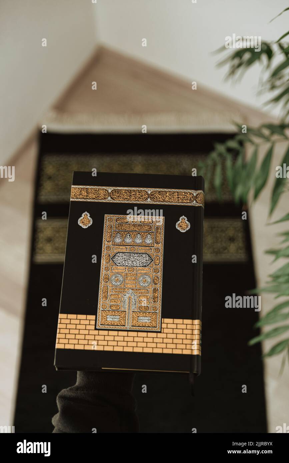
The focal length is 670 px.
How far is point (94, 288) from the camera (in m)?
0.798
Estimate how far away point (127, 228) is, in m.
0.815
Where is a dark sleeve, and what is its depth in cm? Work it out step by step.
Pixel: (97, 404)
Opposite edges: (53, 416), (133, 397)
Span in pixels = √((133 - 53)² + (416 - 397)²) = 82 px
True span ≈ 10.2 cm
Distance = focal length × true span / span in pixels = 670 × 10.2 / 82 = 83.3 cm
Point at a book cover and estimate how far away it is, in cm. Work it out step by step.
Pixel: (132, 274)
Opposite edges: (123, 369), (141, 174)
Span in pixels = √((141 - 123)² + (369 - 174)²) = 196 px
True span ≈ 23.5 cm
Distance = focal length × true span / span in pixels = 670 × 23.5 / 196 = 80.3 cm
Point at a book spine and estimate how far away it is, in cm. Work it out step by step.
Pixel: (198, 276)
Opposite edges: (195, 373), (199, 176)
Span in pixels = √((199 - 195)² + (373 - 176)²) = 197 px
True span ≈ 23.7 cm
Distance = focal length × true span / span in pixels = 670 × 23.7 / 197 = 80.6 cm
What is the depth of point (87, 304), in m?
0.795
